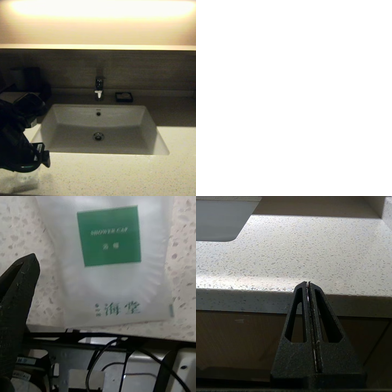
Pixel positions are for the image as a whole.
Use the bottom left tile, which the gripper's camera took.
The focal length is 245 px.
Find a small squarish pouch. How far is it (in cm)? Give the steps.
Pixel: (108, 288)
Endpoints: (52, 242), (169, 231)
Size in the image = sqrt((169 - 52)**2 + (242 - 231)**2) = 118 px
Physical size ~ 5.9 cm
Distance from the camera = focal length * physical size / size in the image = 245 * 5.9 / 118 = 12.2 cm
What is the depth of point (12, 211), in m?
0.13
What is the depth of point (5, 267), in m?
0.14
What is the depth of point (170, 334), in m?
0.17
